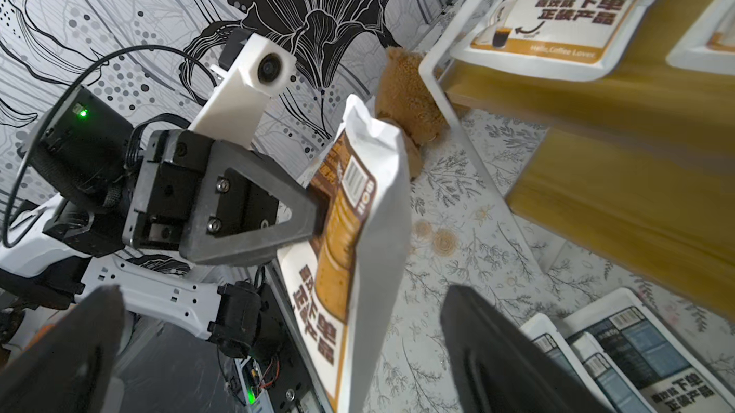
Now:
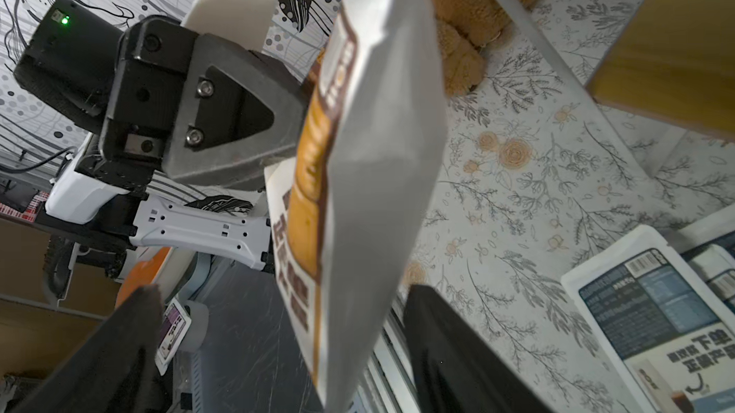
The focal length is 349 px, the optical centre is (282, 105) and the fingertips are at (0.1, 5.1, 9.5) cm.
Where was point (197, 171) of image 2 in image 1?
[219, 254]
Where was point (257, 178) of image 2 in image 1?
[267, 257]
